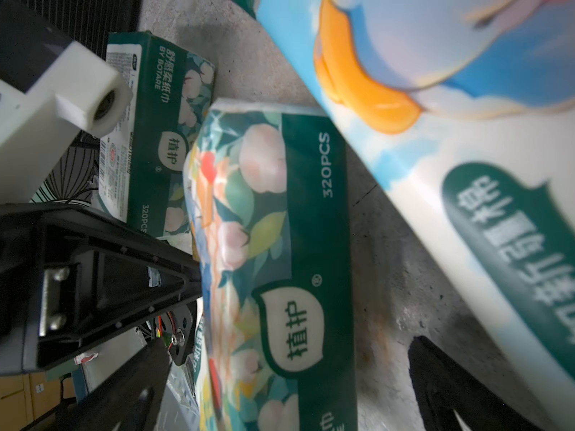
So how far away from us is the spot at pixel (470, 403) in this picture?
2.6 in
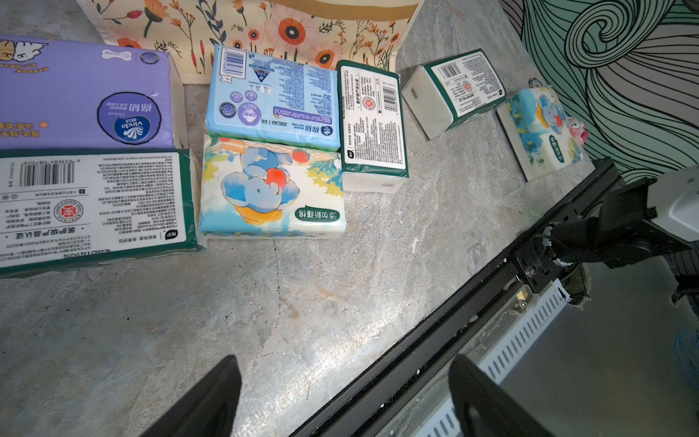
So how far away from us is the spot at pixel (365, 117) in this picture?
11.5 in
